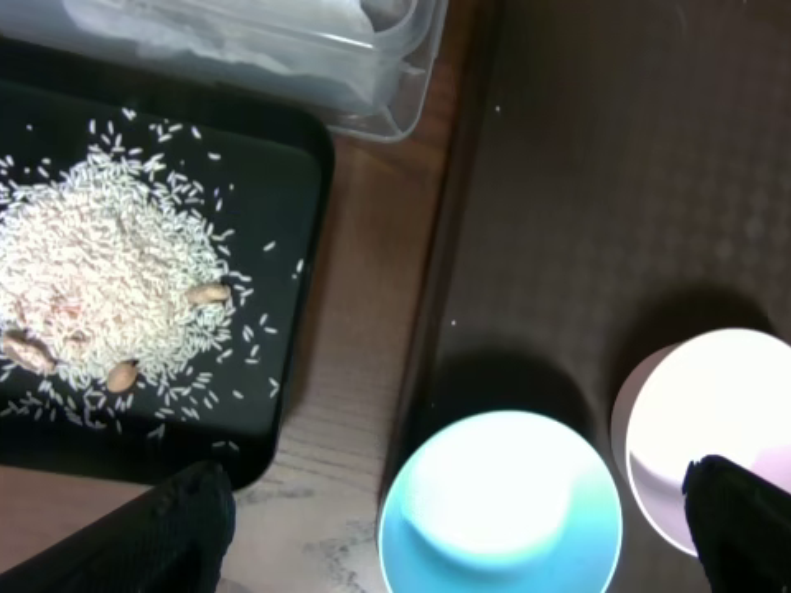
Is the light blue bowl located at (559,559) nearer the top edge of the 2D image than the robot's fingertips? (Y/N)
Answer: N
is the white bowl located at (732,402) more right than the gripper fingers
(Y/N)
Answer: Y
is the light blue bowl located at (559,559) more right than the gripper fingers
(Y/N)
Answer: Y
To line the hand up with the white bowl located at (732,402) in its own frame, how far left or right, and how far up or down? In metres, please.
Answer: right 0.164 metres, down 0.123 metres
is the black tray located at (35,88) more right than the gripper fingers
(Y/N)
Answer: N
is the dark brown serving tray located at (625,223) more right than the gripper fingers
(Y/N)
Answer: Y
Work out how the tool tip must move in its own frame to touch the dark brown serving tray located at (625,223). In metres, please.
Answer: right 0.101 metres, down 0.028 metres, forward 0.236 metres
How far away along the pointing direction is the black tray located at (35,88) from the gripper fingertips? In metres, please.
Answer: 0.219 metres
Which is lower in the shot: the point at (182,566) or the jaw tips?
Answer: the point at (182,566)
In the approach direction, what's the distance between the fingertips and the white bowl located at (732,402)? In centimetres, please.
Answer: 18.5 centimetres
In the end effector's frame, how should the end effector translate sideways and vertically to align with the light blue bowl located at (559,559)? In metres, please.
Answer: right 0.056 metres, down 0.179 metres
